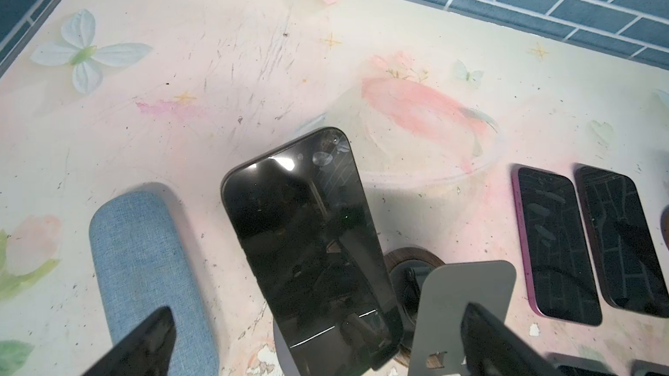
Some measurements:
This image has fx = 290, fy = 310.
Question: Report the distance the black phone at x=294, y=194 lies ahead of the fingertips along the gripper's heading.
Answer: 2.5 inches.

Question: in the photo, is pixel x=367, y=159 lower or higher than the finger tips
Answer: Higher.

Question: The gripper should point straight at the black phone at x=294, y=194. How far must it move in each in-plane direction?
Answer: 0.4 inches to the left and 0.0 inches up.

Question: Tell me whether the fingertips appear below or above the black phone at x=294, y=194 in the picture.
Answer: Below.

